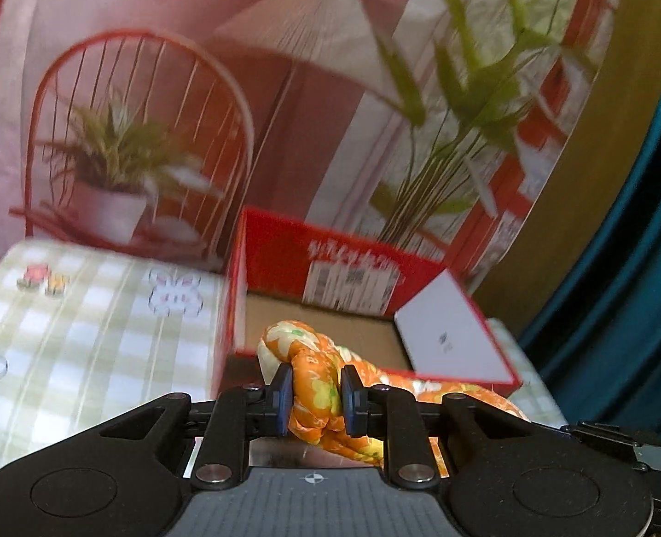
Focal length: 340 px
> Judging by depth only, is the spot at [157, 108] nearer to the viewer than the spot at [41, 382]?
nope
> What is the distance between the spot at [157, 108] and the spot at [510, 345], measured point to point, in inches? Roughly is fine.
29
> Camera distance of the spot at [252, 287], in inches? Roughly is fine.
18
